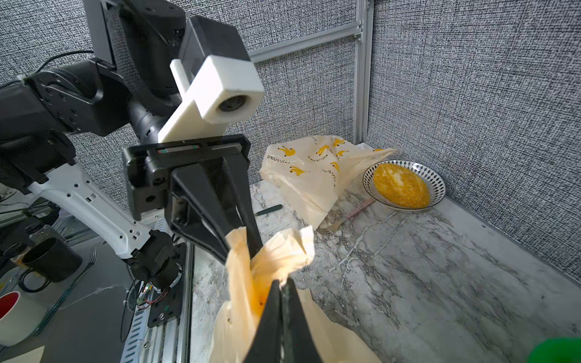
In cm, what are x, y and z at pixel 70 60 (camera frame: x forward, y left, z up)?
(51.5, 54.1, 27.4)

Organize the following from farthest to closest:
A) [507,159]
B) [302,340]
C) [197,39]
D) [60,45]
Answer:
[60,45] > [507,159] > [197,39] > [302,340]

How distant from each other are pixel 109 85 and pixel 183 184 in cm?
13.8

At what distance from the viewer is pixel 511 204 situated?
0.460 meters

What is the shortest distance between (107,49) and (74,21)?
535mm

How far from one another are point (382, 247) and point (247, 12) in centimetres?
70.2

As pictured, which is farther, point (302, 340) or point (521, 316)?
point (521, 316)

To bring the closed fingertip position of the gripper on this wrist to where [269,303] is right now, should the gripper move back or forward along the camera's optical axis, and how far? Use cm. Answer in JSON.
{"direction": "back", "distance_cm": 1.8}

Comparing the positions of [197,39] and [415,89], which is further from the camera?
[415,89]

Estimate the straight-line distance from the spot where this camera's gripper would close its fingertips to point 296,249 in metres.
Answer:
0.024

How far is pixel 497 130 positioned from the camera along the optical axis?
44.8 centimetres

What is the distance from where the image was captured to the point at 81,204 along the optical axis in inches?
14.51

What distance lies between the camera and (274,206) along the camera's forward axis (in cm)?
66.9

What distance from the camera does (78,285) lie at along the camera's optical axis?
57.1 cm

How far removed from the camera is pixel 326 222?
1.914 feet

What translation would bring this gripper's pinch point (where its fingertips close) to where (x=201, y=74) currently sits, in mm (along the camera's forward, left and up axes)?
(15, 45, 102)

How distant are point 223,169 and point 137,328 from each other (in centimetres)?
51.1

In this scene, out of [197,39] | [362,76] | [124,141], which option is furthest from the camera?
[362,76]

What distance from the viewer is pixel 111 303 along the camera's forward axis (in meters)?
0.512

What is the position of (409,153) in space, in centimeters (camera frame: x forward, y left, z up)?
(70.4, -44.0, 7.3)

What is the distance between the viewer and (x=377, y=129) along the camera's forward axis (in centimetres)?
83.6

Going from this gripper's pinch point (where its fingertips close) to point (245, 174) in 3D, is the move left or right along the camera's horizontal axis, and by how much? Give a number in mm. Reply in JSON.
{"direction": "left", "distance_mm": 33}

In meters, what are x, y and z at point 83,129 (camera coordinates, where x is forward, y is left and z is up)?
(0.210, 0.207, 0.045)

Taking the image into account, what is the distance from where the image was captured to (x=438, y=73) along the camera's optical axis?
21.03 inches

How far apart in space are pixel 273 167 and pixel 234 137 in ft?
1.437

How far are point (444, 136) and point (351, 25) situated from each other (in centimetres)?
44.2

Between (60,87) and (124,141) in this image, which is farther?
(124,141)
